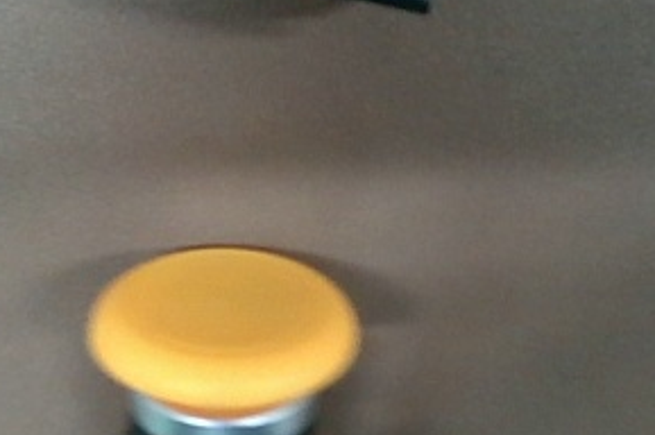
* **the yellow button located at <230, 334>_width:** 4 centimeters
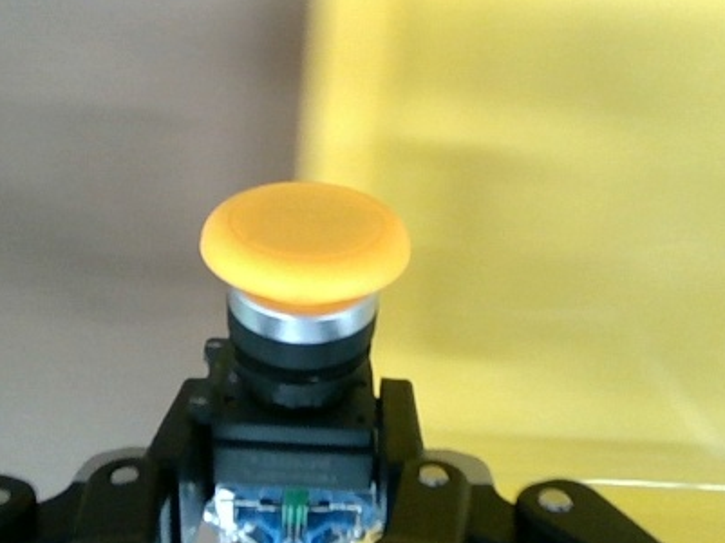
* **the yellow-orange cap located at <310, 247>_width:** 4 centimeters
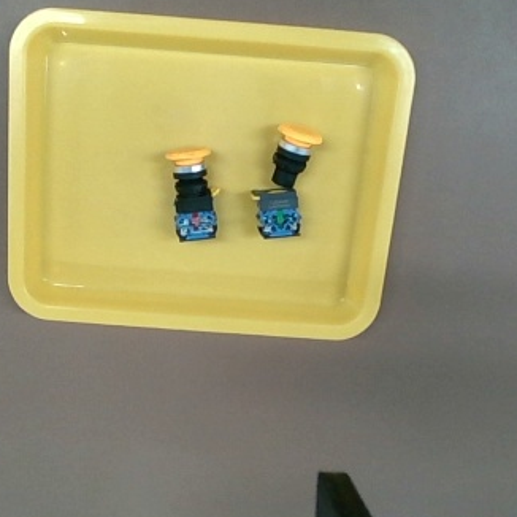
* **the yellow tray located at <113, 91>_width:** 33 centimeters
